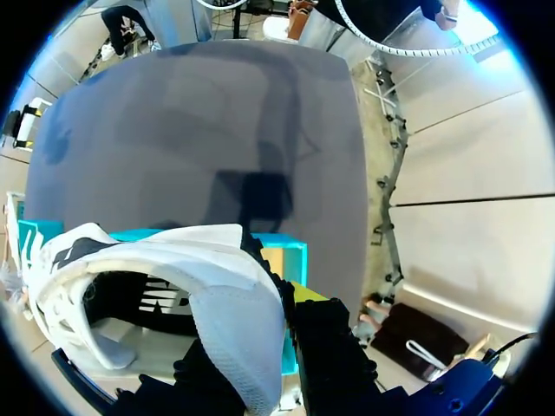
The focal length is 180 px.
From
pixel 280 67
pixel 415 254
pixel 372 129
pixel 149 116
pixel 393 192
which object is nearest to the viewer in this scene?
pixel 149 116

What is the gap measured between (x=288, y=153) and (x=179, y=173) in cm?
26.8

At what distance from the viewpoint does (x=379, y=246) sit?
134.0 cm

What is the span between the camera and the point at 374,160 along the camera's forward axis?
1.34m

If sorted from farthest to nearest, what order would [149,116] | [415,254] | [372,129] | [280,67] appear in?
[372,129]
[415,254]
[280,67]
[149,116]

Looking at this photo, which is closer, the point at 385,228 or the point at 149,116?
the point at 149,116

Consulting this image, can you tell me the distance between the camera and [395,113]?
1412 mm

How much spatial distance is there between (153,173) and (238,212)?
9.38 inches

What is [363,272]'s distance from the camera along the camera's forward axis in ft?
1.52

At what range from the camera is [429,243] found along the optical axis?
87.3 centimetres

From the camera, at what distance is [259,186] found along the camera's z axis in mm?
417

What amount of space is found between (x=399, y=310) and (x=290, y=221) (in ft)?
4.00

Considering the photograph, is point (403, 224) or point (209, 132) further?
point (403, 224)

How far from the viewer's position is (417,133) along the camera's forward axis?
119.7 centimetres

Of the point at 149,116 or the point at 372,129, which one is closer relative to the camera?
the point at 149,116

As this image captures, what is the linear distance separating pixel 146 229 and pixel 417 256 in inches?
59.67

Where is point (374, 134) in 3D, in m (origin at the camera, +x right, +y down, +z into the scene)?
(0.867, -0.685, 1.353)

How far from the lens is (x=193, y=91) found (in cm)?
39.1

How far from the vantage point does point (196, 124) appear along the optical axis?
0.39m

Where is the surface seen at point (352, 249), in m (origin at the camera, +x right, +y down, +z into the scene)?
(0.205, 0.099, 0.456)

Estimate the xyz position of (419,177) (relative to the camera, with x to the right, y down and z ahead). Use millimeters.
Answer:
(1034, -253, 1012)

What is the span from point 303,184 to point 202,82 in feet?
1.34

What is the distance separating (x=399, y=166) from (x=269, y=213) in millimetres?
1563
